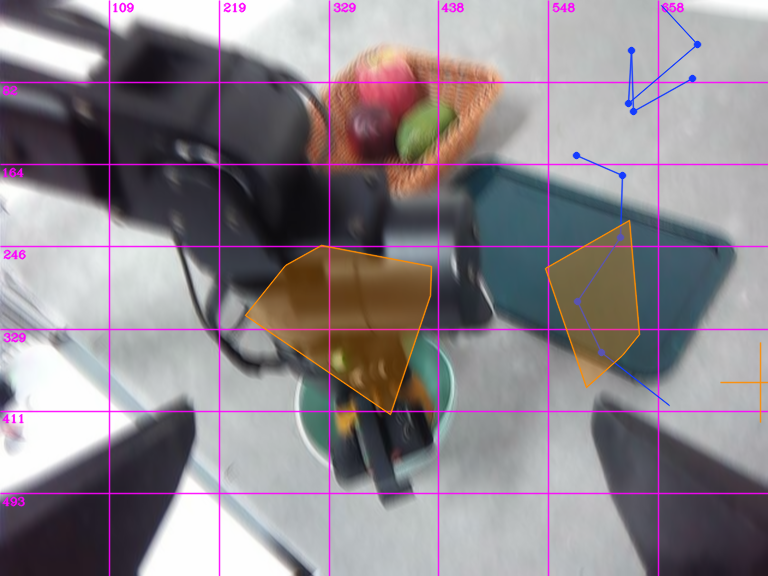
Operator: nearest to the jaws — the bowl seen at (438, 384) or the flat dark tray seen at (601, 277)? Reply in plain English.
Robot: The bowl.
